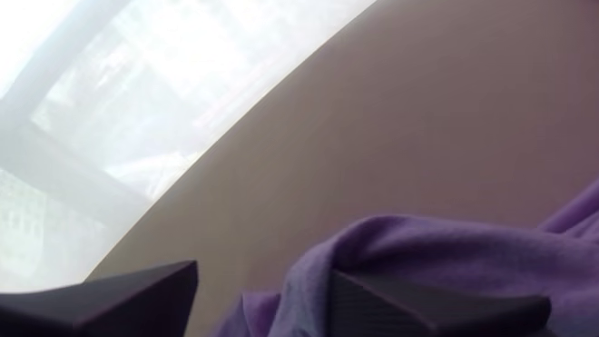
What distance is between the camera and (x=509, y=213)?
0.549 ft

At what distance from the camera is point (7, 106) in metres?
0.321

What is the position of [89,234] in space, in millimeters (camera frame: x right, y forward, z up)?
(-429, 528, -133)

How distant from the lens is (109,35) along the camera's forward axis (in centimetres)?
38.3

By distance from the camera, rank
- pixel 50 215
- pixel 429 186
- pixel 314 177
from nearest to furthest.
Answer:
1. pixel 429 186
2. pixel 314 177
3. pixel 50 215

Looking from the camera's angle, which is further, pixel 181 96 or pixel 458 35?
pixel 181 96

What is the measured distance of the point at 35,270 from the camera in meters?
0.464

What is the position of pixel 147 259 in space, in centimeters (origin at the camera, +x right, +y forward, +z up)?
(-14.5, 26.7, -8.7)

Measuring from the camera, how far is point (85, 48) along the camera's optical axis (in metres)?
0.370

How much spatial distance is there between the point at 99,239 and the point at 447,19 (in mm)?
701

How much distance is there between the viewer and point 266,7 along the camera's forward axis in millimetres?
491

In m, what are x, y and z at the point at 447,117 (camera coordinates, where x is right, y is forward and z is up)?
(0.114, 0.219, 0.040)

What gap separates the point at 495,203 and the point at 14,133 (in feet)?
2.012

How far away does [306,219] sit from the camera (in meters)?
0.225

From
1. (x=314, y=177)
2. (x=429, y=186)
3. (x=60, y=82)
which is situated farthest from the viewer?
(x=60, y=82)

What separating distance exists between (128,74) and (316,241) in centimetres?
41.3

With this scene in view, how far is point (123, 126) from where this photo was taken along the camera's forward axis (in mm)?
475

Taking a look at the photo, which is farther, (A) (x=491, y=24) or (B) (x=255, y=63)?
(B) (x=255, y=63)

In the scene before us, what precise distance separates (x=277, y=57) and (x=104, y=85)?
0.311 metres

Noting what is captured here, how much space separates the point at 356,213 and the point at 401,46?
0.557 feet

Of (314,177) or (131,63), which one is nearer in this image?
(314,177)

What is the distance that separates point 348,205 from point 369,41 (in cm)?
17.6

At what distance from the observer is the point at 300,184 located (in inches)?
9.52
